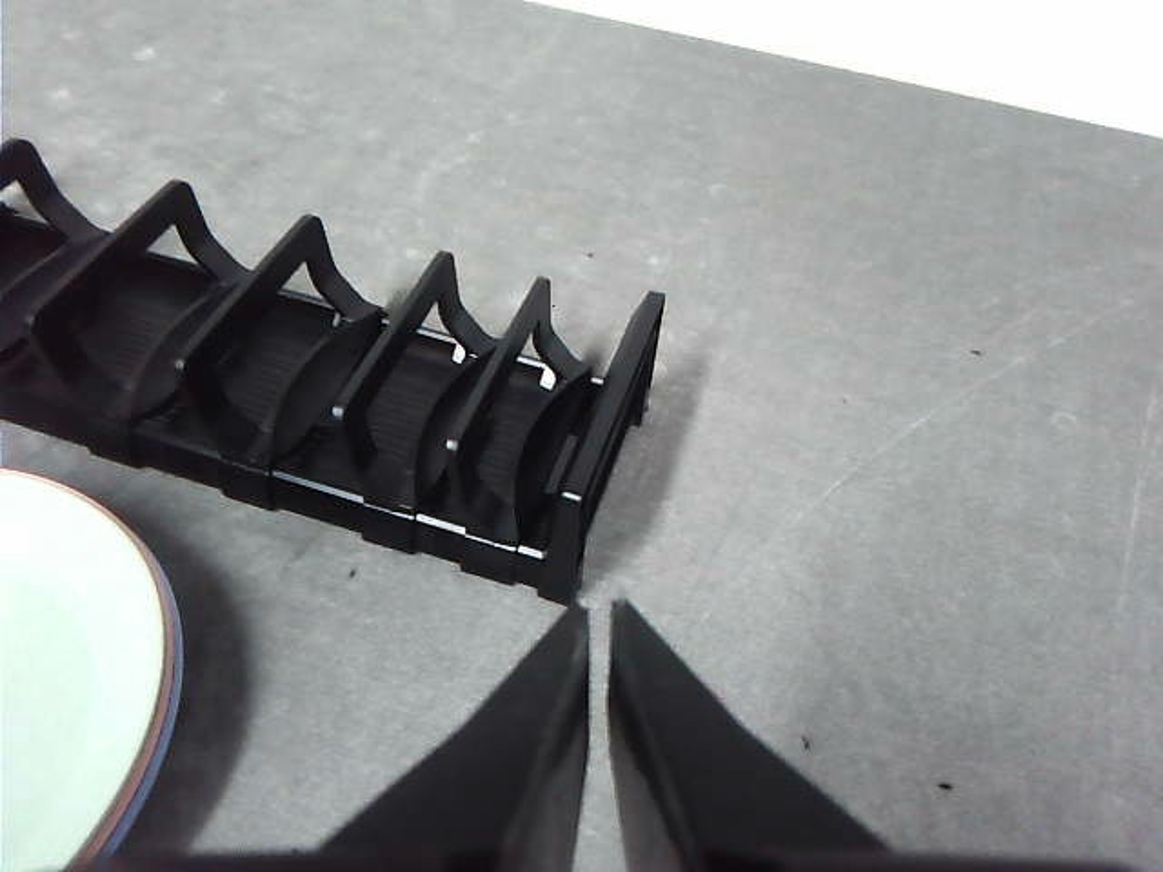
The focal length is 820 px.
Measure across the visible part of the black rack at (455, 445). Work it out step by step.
Physical span ≈ 12.4 cm
Opposite edges: (267, 508), (329, 252)
Apparent span = √((329 − 267)² + (508 − 252)²) = 263 px
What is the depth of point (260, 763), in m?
0.30
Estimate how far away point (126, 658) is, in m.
0.30
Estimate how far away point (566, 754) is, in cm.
9.2
